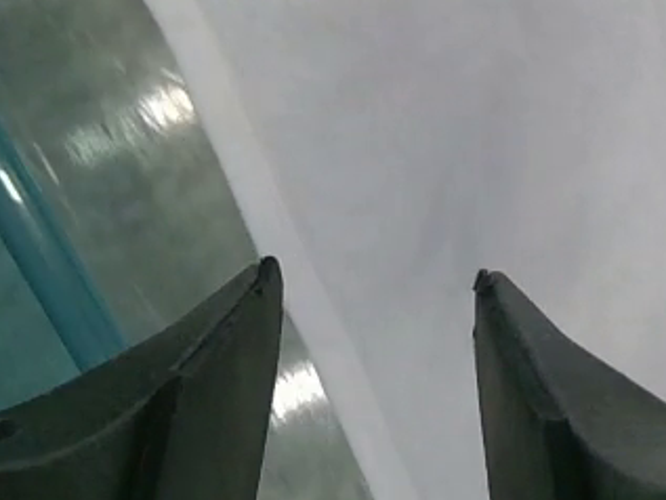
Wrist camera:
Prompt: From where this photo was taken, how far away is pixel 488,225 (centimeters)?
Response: 32.0 cm.

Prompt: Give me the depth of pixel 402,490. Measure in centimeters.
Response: 34.5 cm.

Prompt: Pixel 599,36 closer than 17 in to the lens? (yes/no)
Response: Yes.

